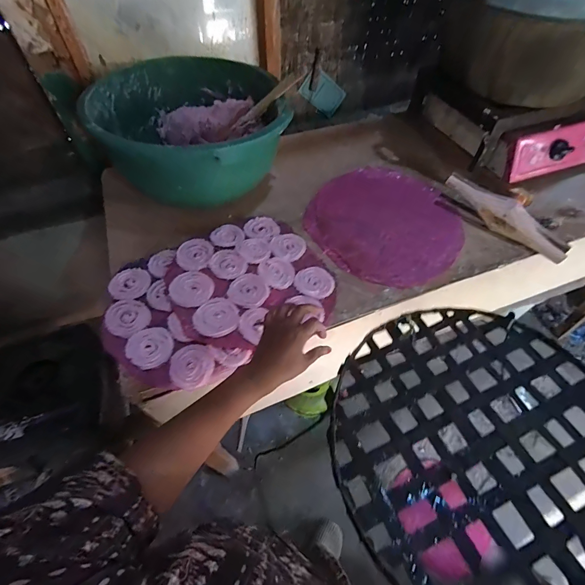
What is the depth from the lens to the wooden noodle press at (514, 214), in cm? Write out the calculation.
Edge pixels: (444, 184), (570, 248)
Real size parallel to the image plane ≈ 31.9 cm
Apparent size = √((570 - 444)² + (248 - 184)²) = 141 px
Focal length ≈ 330 px
Depth = focal length · real size / apparent size = 330 · 31.9 / 141 = 74.7 cm
